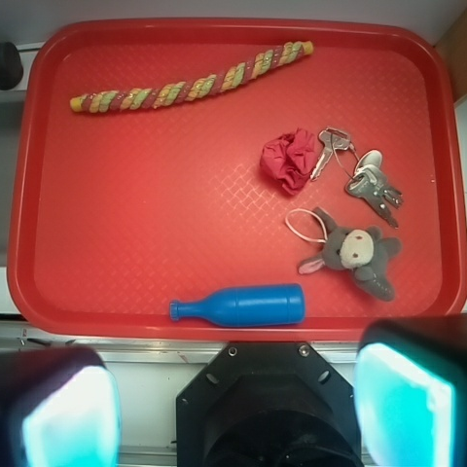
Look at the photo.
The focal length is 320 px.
With the gripper opened to 0.9m, will the tray fit between the fingers? -> yes
Camera-to-tray range? Give it in meters. Reply in plain English. -> 0.292m, roughly.
